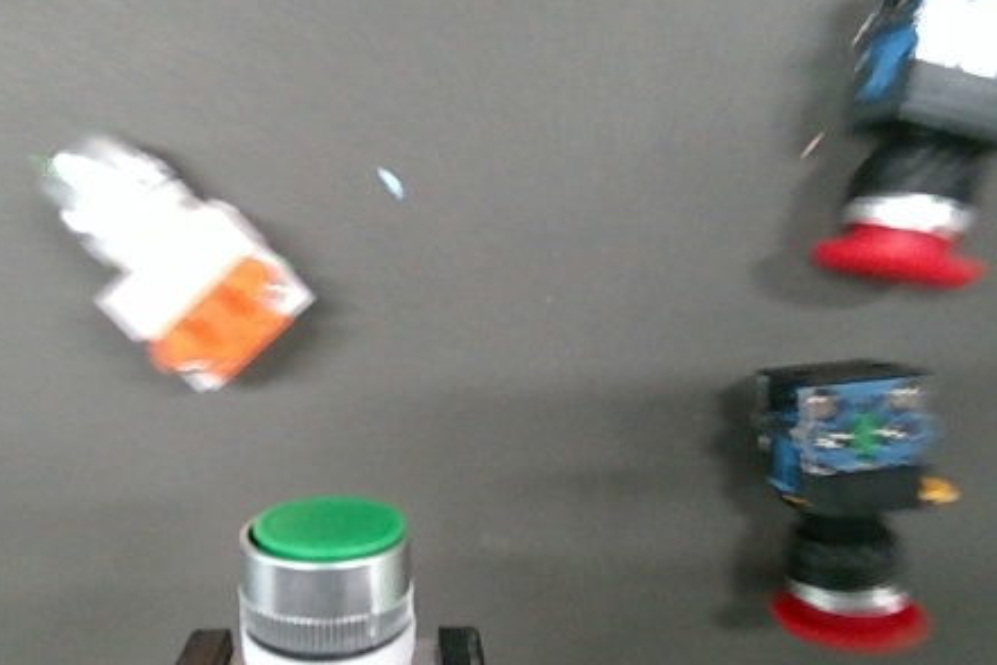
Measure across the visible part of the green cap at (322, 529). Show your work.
Physical span: about 2.5 cm
Endpoints: (252, 529), (405, 529)
Apparent span = 405 - 252 = 153 px
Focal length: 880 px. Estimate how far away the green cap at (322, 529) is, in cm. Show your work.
Depth = focal length * physical span / apparent span = 880 * 2.5 / 153 = 14.4 cm
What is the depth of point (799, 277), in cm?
24.7
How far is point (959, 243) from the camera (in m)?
0.246
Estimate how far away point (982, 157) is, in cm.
22.3
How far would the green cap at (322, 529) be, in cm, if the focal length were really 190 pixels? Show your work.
Depth = focal length * physical span / apparent span = 190 * 2.5 / 153 = 3.1 cm
